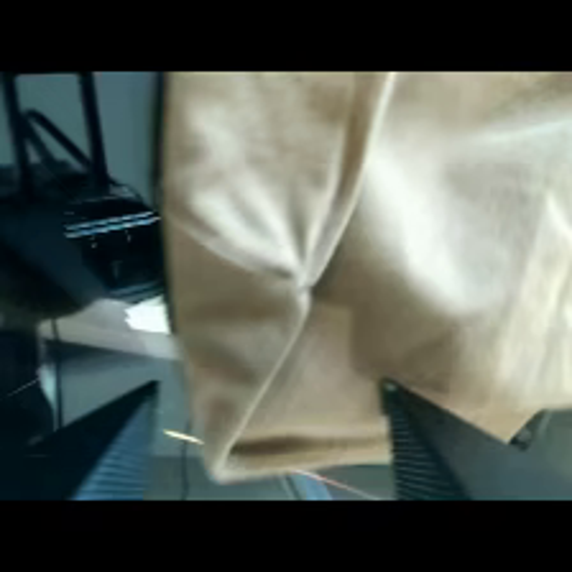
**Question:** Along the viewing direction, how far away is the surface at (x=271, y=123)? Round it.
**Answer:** 6 in

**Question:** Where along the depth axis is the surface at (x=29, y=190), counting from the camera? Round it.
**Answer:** 6 in

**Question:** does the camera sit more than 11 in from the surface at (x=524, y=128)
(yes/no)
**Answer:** no

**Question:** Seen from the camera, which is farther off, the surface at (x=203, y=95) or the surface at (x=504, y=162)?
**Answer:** the surface at (x=504, y=162)

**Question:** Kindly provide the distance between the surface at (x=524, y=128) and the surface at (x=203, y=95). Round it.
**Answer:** 4 in

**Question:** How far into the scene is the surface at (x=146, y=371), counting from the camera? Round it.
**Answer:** 7 in

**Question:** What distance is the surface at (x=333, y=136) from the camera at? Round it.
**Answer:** 7 in

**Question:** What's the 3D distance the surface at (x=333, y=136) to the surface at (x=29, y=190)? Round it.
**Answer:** 3 in

